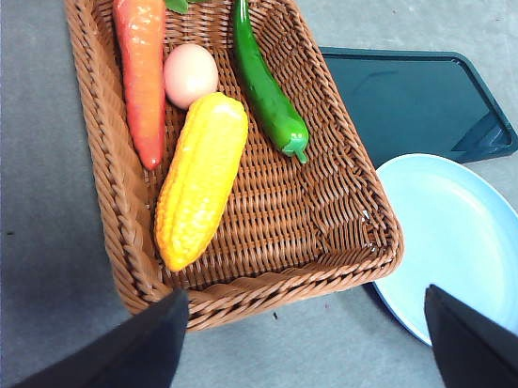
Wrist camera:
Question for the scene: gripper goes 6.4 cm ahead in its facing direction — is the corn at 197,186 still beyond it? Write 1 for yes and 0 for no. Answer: 1
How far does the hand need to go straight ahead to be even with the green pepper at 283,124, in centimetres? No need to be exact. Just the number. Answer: 25
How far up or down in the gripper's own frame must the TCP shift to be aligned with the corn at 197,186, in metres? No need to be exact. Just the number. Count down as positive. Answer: 0.02
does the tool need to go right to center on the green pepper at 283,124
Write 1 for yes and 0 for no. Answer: 0
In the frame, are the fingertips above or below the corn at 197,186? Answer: below
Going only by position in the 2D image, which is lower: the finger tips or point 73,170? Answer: the finger tips
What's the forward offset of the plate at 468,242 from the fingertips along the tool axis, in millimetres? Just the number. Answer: 282
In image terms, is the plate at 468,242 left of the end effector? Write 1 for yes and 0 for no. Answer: 0
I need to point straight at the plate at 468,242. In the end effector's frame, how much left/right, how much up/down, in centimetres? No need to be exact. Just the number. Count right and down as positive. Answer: (16, 12)
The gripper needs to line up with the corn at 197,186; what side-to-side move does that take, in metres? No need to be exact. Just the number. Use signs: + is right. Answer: -0.07
